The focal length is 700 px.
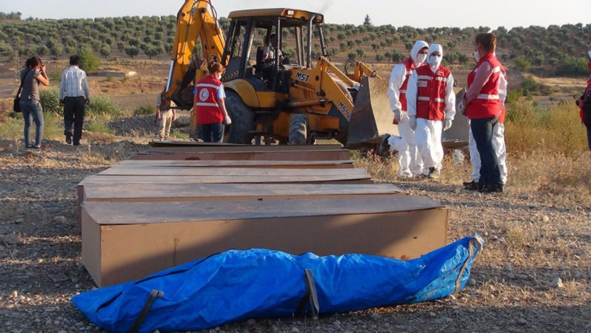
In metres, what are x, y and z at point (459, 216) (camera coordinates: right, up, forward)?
(1.66, -0.50, 7.09)

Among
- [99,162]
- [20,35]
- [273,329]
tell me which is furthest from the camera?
[20,35]

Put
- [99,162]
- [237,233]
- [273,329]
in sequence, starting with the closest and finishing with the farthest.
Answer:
[273,329]
[237,233]
[99,162]

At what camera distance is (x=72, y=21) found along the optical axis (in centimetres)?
6906

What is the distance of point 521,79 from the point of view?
42.3 meters

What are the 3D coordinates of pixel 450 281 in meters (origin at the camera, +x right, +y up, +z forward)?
(0.95, -0.70, 4.29)

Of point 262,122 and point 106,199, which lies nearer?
point 106,199

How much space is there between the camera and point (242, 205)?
5.00 meters

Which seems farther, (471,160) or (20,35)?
(20,35)

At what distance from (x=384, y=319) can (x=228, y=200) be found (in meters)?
1.65

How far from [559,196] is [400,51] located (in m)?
46.6

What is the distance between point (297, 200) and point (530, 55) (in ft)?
170

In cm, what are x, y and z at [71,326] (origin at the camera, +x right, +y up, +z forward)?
(-121, -86, 379)

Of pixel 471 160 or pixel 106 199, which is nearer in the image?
pixel 106 199

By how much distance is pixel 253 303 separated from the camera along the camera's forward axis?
379cm

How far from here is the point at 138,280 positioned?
3.75 meters

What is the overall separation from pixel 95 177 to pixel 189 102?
804 centimetres

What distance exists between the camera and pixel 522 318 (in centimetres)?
414

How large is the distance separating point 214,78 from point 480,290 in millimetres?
6552

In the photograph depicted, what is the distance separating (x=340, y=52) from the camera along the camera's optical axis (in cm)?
5309

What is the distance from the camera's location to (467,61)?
1907 inches

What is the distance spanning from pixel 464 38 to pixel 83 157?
55243 mm

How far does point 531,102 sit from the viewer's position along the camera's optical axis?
23250mm
